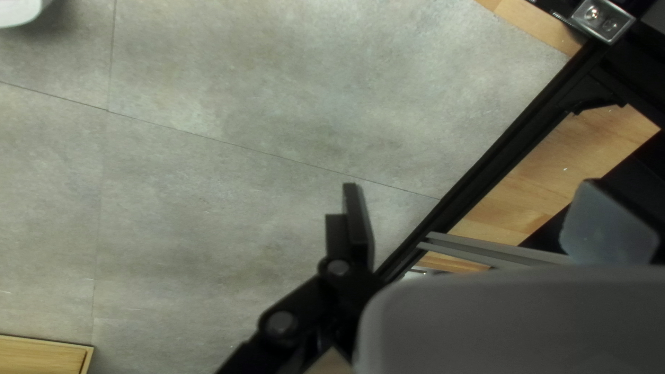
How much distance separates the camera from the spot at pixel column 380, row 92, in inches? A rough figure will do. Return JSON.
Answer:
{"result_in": 11}
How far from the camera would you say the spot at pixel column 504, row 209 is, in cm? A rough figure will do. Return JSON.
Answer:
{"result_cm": 41}
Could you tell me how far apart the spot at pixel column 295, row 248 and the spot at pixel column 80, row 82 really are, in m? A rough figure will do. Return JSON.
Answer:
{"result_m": 0.25}
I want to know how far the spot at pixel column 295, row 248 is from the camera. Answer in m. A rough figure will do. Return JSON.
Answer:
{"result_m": 0.41}
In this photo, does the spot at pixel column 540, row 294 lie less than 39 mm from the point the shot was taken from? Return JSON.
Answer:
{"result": false}
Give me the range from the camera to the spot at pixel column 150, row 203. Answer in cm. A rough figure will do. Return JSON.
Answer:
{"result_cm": 34}
